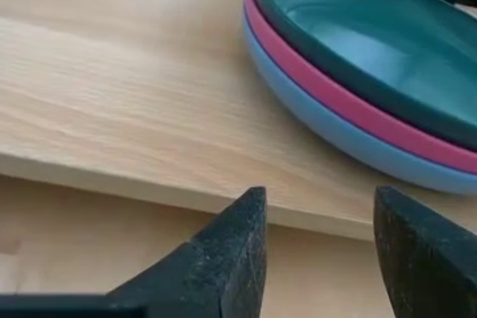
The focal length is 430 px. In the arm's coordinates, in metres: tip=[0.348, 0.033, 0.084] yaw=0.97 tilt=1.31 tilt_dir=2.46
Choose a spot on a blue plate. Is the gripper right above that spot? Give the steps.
Blue plate: pixel (321, 112)
Going straight down, the gripper lands at: (266, 312)
Error right in the image: about 0.011 m
Error up in the image: about 0.071 m
Image right, in the arm's axes = (cos(yaw), sin(yaw)) = (cos(0.97), sin(0.97)) = (0.565, 0.825)
Image up, in the arm's axes = (-sin(yaw), cos(yaw)) = (-0.825, 0.565)
Move = error right * image right + error up * image up = 0.011 * (0.565, 0.825) + 0.071 * (-0.825, 0.565) = (-0.052, 0.049) m
Goal = tip + move = (0.348, 0.033) + (-0.052, 0.049) = (0.296, 0.082) m
Length of the move = sqrt((-0.052)^2 + 0.049^2) = 0.071 m
Lined up (within 0.02 m)? 0.071 >= 0.02, so no
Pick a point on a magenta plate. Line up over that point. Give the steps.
Magenta plate: pixel (302, 67)
Going straight down, the gripper lands at: (266, 312)
Error right in the image: about -0.002 m
Error up in the image: about 0.079 m
Image right, in the arm's axes = (cos(yaw), sin(yaw)) = (cos(0.97), sin(0.97)) = (0.565, 0.825)
Image up, in the arm's axes = (-sin(yaw), cos(yaw)) = (-0.825, 0.565)
Move = error right * image right + error up * image up = -0.002 * (0.565, 0.825) + 0.079 * (-0.825, 0.565) = (-0.066, 0.043) m
Goal = tip + move = (0.348, 0.033) + (-0.066, 0.043) = (0.282, 0.076) m
Length of the move = sqrt((-0.066)^2 + 0.043^2) = 0.079 m
Lined up before the move (within 0.02 m)? 0.079 >= 0.02, so no
